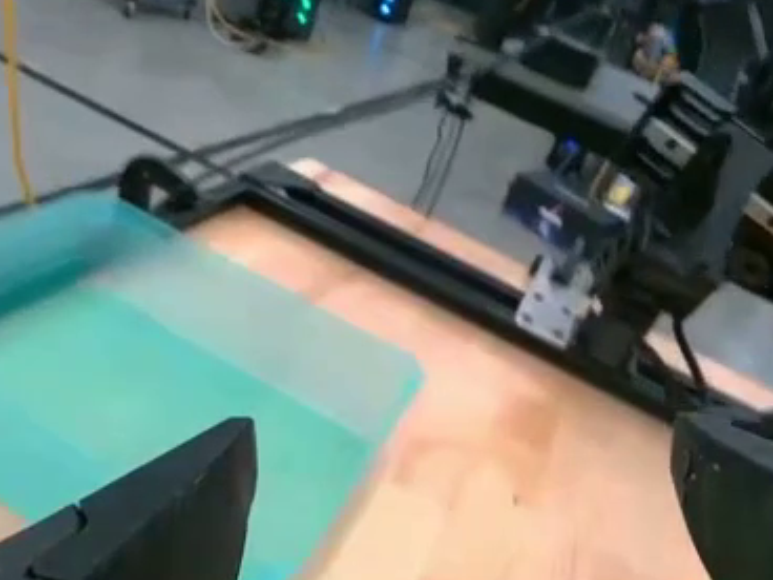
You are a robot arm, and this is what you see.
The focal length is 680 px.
In this image, the depth of the teal tray at column 103, row 379 is roughly 41 centimeters.
Measured against the claw, the teal tray at column 103, row 379 lies left.
